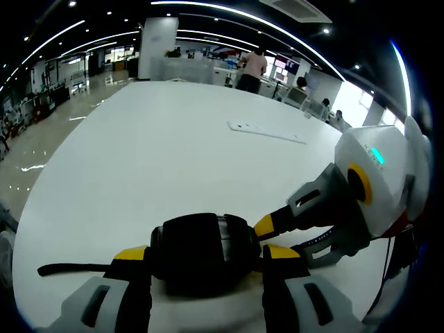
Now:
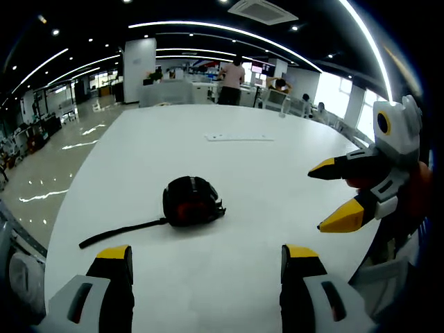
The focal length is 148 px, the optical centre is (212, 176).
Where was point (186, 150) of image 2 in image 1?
[199, 139]
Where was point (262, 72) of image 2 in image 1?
[285, 68]
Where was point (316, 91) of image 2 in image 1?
[335, 98]
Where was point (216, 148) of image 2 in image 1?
[241, 142]
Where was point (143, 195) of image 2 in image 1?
[125, 208]
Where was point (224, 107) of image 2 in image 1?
[247, 94]
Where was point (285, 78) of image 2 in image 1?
[307, 78]
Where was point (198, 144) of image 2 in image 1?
[217, 133]
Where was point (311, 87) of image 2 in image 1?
[331, 93]
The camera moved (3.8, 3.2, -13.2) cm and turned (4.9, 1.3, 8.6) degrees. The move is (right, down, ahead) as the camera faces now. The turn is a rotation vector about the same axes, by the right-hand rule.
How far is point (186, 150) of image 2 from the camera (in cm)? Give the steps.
Match in image 1: (199, 139)
Lens distortion: small
Without the rotation = (199, 139) rotated by (-4.9, -1.3, -8.6) degrees = (191, 155)
Parallax in x = 191 - 186 = 5 px, too small to triangulate
Depth ≈ 44.8 cm
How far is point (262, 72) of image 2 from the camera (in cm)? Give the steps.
Match in image 1: (285, 68)
Lens distortion: too large to triangulate
Depth ≈ 294.3 cm
